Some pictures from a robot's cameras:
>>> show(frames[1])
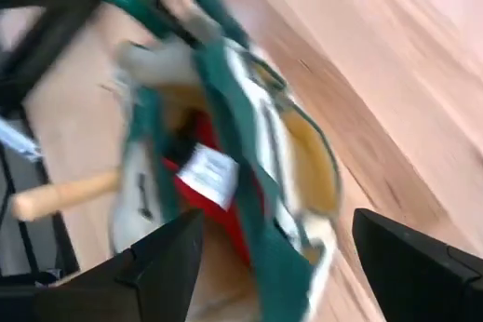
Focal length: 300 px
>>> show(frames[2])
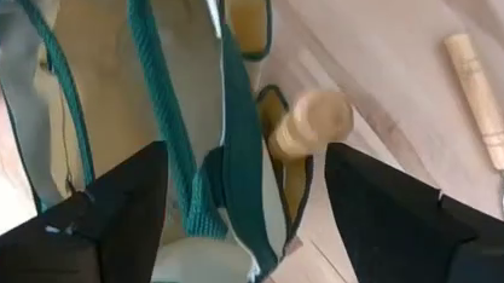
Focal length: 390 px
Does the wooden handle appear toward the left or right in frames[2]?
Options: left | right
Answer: right
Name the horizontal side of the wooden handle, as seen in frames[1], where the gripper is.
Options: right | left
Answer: right
